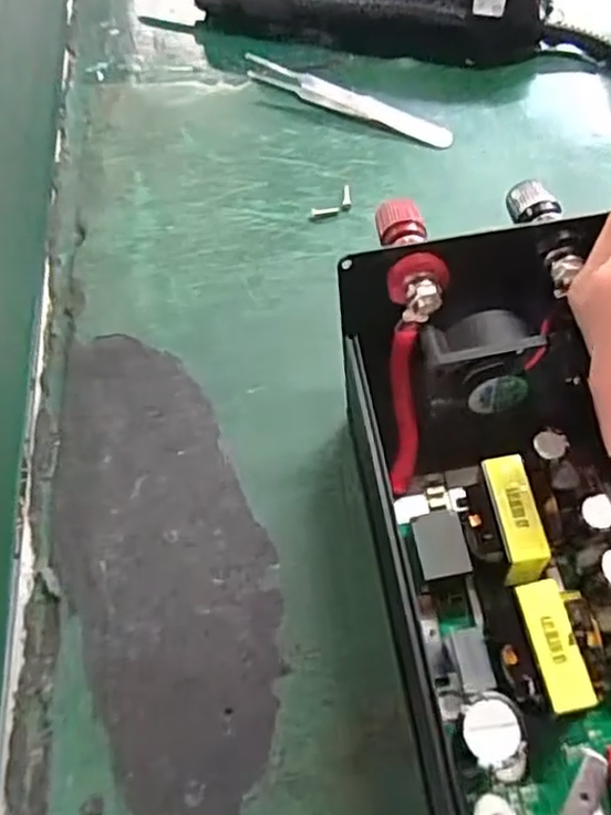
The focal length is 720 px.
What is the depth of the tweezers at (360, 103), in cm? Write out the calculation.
Edges: (249, 67), (453, 142)
True span across the view ≈ 11.5 cm
Span in pixels = sqrt((453 - 249)^2 + (142 - 67)^2) = 217 px
Distance = focal length * true span / span in pixels = 720 * 11.5 / 217 = 38.2 cm
